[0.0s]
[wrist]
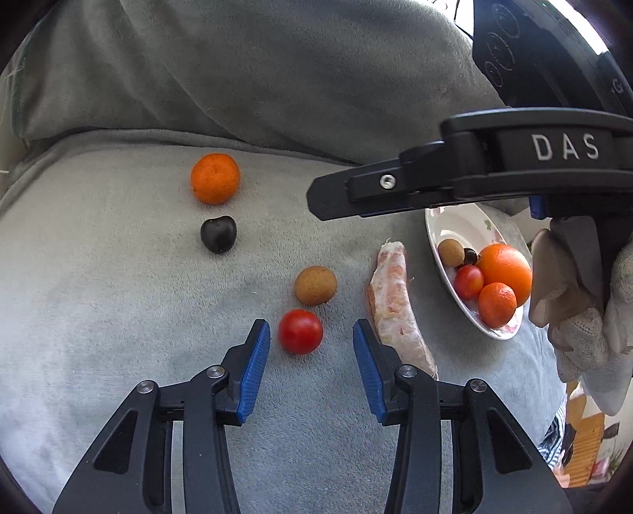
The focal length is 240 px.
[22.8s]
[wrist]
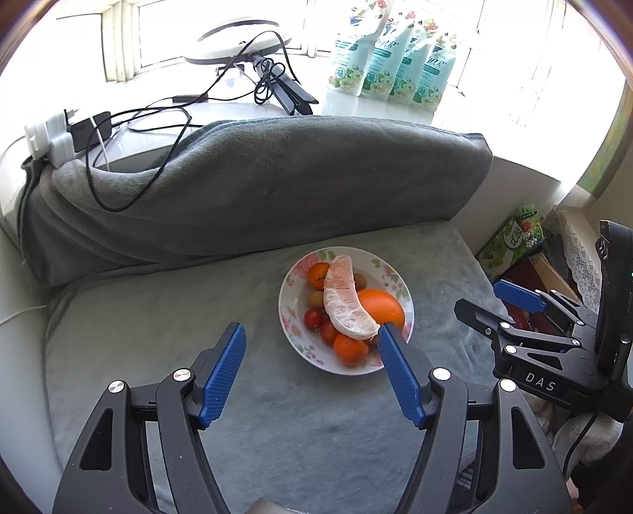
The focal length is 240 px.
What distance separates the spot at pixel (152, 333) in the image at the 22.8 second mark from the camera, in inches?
10.7 inches

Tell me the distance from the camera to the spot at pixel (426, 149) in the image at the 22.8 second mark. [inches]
11.7 inches

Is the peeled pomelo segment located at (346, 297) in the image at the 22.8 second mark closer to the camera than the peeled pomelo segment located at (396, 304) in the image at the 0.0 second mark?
no

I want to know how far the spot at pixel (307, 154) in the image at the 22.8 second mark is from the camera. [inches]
10.1 inches

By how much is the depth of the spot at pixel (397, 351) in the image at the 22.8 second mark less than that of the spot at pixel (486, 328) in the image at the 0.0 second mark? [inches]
3.2 inches

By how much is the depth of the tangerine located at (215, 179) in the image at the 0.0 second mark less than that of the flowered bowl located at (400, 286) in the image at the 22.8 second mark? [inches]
7.3 inches

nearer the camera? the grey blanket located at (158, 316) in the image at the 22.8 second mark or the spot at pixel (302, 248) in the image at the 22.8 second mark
the grey blanket located at (158, 316) in the image at the 22.8 second mark

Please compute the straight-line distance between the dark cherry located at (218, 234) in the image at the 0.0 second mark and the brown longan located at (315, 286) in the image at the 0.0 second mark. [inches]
2.7 inches

